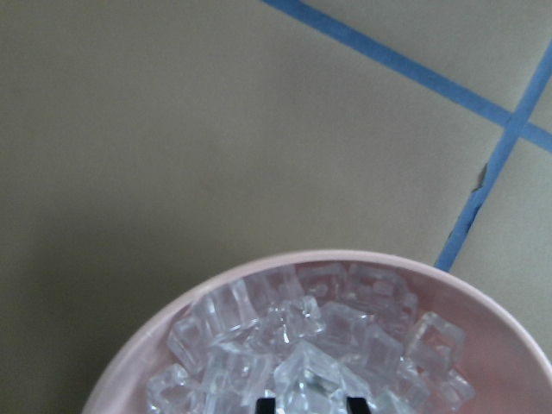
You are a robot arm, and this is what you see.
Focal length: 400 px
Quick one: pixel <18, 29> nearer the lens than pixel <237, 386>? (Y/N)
N.

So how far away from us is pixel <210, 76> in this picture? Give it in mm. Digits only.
228

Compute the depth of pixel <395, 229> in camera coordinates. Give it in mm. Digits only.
243

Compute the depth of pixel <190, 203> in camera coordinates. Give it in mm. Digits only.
234

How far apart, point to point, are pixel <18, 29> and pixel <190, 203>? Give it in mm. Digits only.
134

